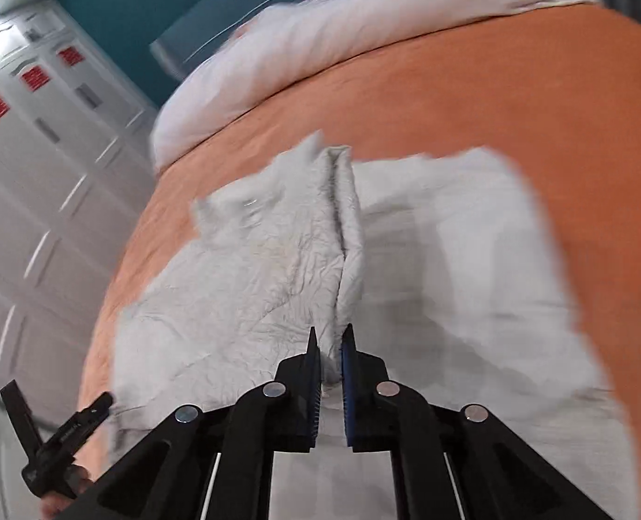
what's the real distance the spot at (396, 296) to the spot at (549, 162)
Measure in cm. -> about 19.6 centimetres
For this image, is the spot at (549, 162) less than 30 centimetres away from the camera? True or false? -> true
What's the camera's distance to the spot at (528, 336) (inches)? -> about 4.1 inches
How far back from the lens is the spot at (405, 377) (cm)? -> about 12.5 centimetres
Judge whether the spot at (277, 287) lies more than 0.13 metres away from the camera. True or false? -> true
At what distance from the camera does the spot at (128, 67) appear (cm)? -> about 138.6 centimetres
